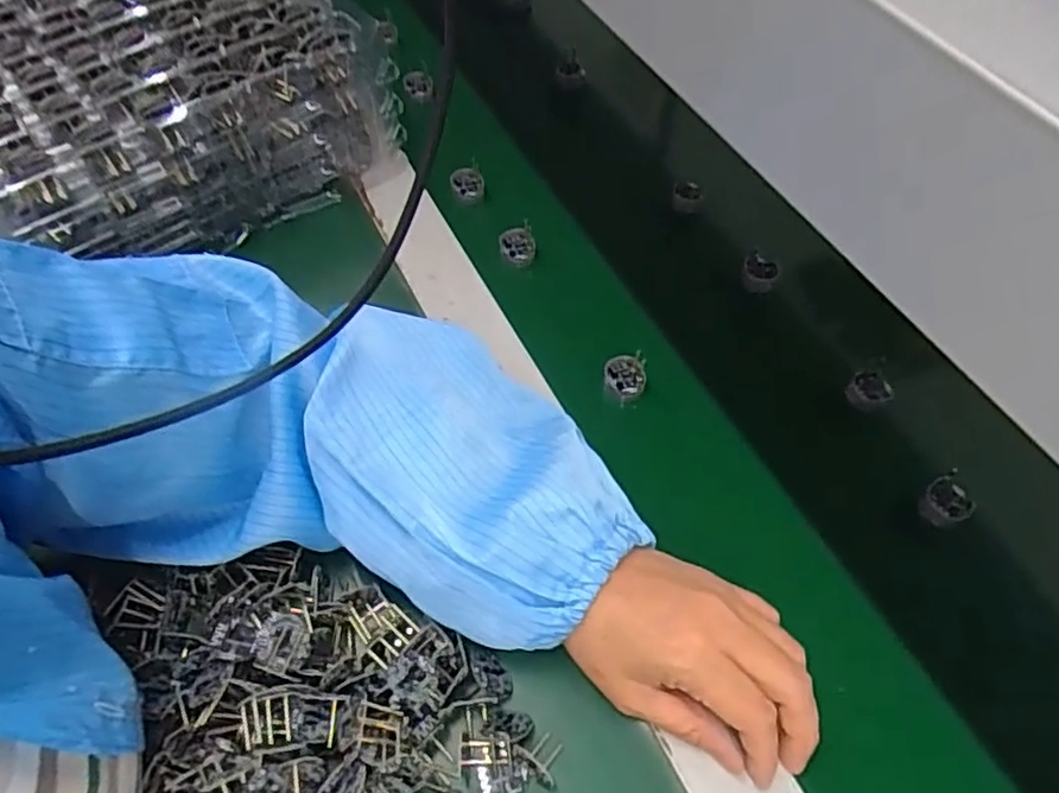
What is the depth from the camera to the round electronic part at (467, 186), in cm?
58.9
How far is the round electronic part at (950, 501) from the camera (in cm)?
42.2
